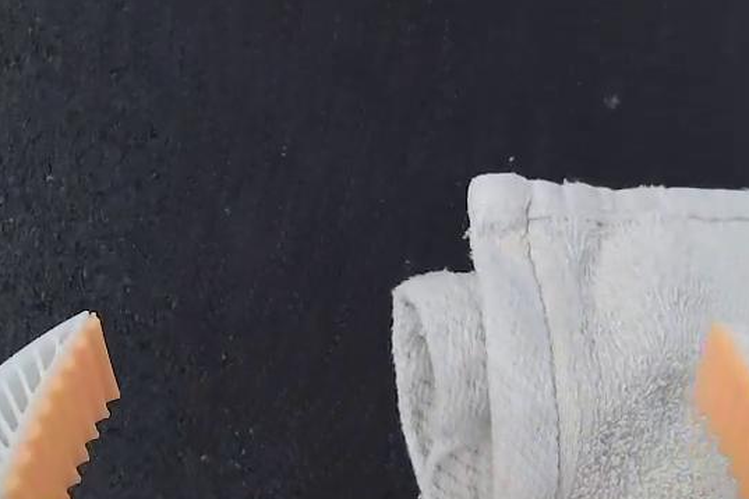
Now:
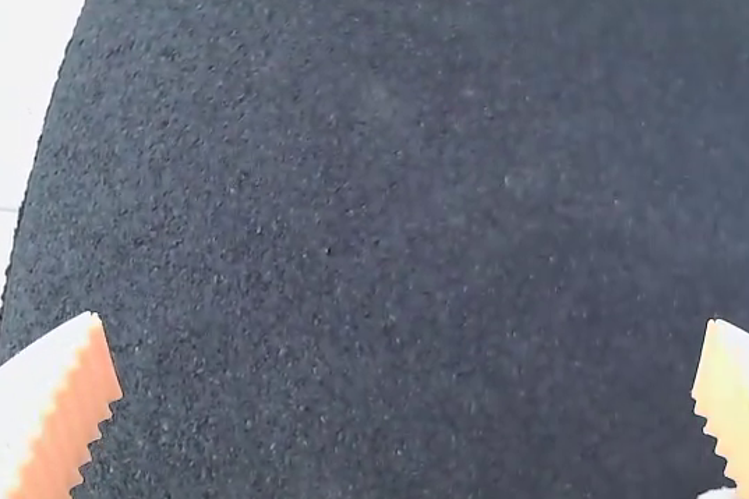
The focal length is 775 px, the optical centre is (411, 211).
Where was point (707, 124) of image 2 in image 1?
out of view
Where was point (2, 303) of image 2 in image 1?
out of view
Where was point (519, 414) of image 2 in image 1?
[184, 114]
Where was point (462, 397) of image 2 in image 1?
[114, 102]
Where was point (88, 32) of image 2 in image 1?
out of view
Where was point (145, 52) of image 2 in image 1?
out of view
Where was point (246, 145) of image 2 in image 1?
out of view
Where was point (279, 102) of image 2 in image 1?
out of view
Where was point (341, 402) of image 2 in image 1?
out of view
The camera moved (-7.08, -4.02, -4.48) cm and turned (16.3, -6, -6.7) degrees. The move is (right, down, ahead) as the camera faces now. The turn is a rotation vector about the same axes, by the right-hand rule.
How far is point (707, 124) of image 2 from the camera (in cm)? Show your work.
Match in image 1: out of view, so can't triangulate
Estimated depth ≈ 29.0 cm
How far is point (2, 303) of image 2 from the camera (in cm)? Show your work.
Match in image 1: out of view, so can't triangulate
Estimated depth ≈ 22.8 cm
